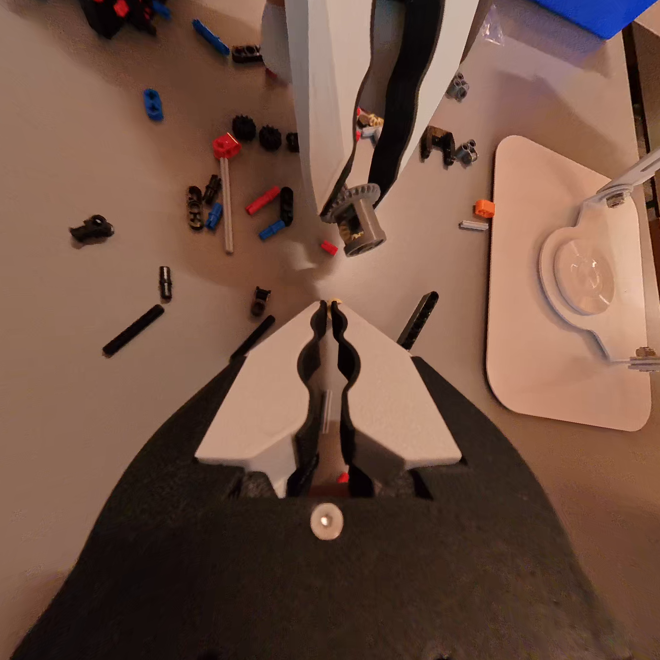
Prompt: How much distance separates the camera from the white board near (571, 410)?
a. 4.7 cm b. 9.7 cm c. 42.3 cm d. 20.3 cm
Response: d

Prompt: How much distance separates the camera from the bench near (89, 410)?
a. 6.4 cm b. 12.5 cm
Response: b

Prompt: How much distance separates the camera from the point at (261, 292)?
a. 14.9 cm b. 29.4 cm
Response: a

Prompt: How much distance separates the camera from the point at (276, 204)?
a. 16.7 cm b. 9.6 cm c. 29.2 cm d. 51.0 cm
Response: a

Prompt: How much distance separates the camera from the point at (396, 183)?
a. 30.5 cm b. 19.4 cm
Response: b

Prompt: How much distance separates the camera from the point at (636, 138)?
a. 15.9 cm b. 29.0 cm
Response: b

